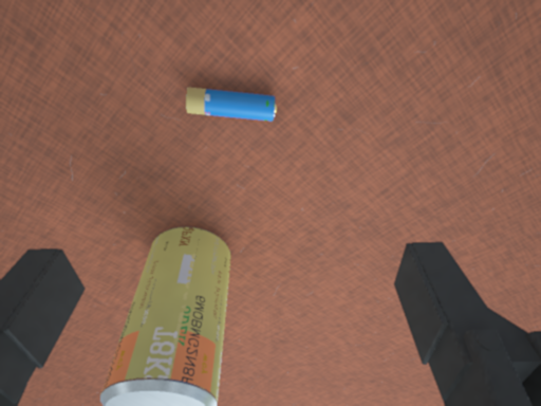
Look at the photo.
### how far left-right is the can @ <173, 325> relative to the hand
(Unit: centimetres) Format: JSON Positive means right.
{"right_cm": -4.6}

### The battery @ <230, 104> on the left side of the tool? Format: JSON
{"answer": true}

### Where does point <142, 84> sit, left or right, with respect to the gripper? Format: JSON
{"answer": "left"}

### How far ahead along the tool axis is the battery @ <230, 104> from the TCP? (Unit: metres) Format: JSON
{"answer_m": 0.108}

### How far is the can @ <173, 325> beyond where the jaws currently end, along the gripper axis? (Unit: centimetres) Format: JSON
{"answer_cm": 3.8}

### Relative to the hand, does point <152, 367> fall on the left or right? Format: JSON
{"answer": "left"}

